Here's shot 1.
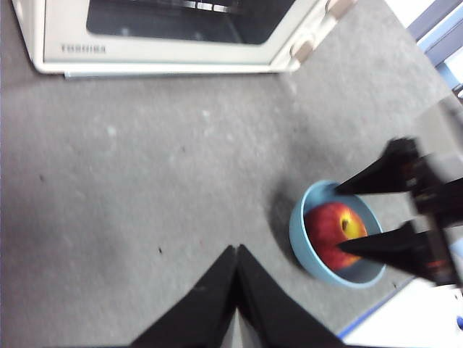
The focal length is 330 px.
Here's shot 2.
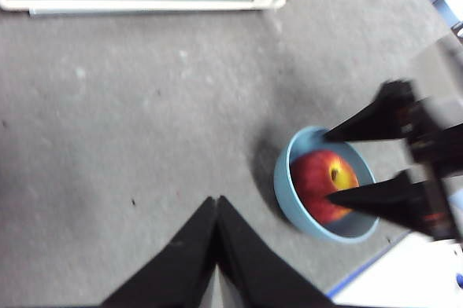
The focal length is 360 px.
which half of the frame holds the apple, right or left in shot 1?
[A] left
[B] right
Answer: B
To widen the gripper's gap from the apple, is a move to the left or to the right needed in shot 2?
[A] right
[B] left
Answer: B
